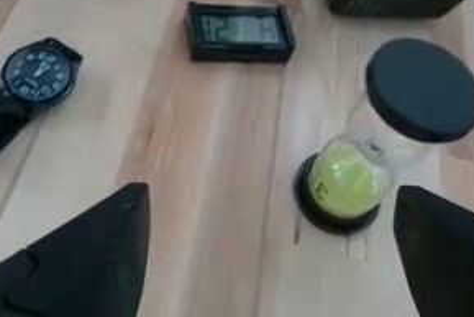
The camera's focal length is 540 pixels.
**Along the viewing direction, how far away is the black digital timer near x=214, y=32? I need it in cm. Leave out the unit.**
31.6

